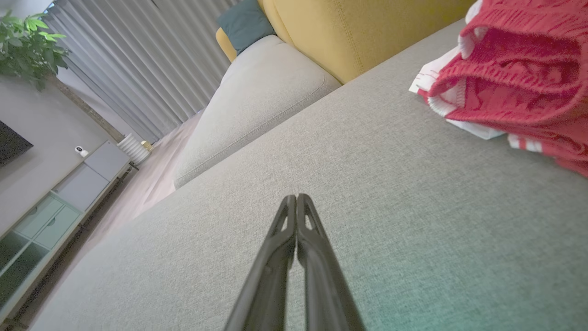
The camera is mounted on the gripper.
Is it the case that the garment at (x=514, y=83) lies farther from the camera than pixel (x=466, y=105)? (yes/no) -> no
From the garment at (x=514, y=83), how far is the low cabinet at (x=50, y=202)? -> approx 279.8 centimeters
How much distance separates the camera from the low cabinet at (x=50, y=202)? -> About 183.3 centimeters.
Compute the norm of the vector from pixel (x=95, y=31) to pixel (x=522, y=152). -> My estimate is 426.9 centimeters.
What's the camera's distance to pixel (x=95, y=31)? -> It's about 277.9 centimeters away.
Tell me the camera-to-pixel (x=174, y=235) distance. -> About 29.1 centimeters from the camera.
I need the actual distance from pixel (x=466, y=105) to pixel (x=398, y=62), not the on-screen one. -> It comes to 19.7 centimeters.
